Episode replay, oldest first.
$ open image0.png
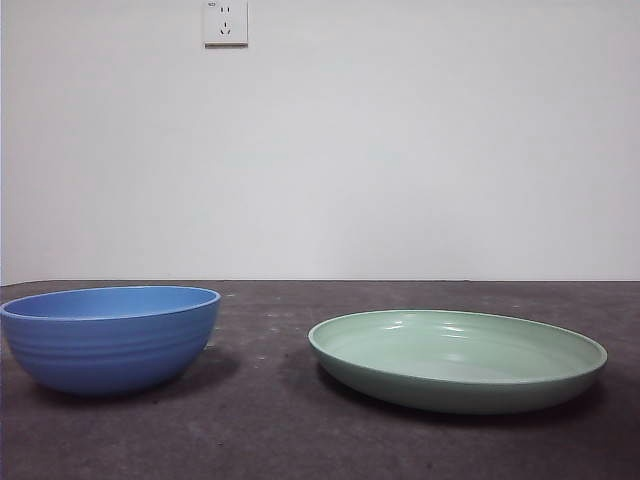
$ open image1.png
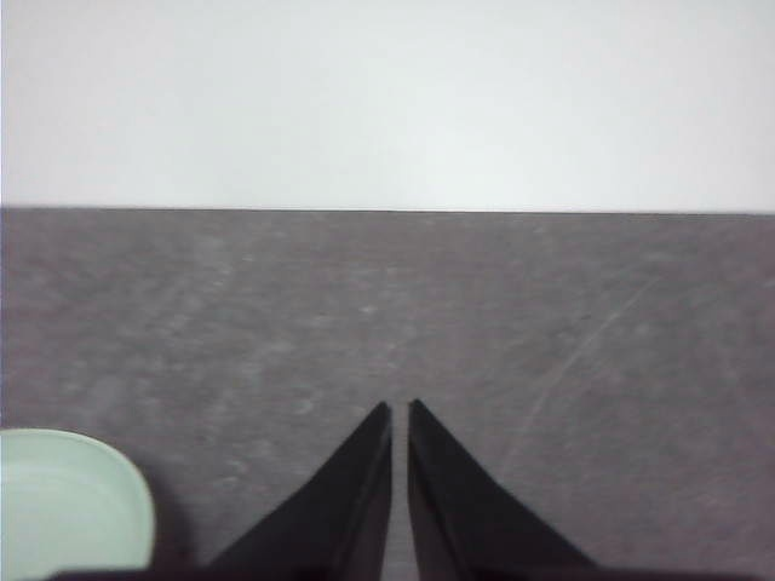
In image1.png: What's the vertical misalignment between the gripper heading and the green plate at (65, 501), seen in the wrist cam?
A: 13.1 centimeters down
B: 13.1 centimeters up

A: 13.1 centimeters down

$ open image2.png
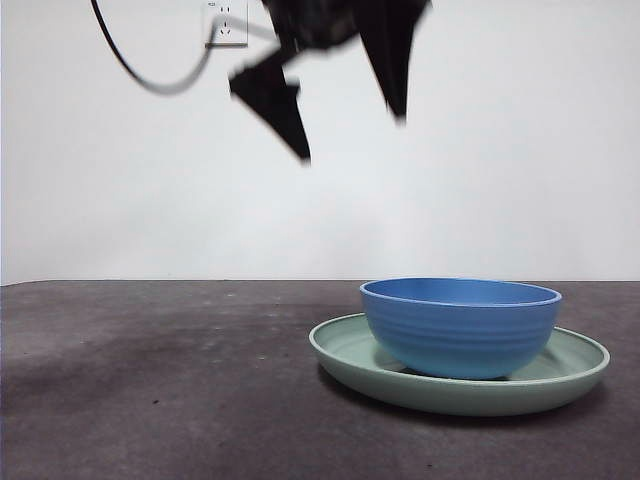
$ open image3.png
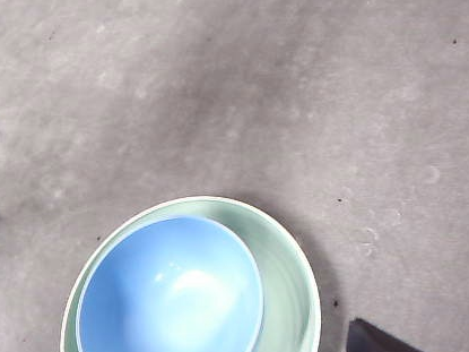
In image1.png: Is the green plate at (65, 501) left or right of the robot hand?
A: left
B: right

A: left

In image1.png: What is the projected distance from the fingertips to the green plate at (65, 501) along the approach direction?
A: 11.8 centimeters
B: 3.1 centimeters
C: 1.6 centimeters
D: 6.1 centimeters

A: 11.8 centimeters

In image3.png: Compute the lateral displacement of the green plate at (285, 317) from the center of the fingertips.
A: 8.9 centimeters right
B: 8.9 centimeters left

A: 8.9 centimeters right

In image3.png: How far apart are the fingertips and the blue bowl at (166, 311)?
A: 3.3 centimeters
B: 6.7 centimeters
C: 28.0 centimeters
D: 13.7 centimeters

C: 28.0 centimeters

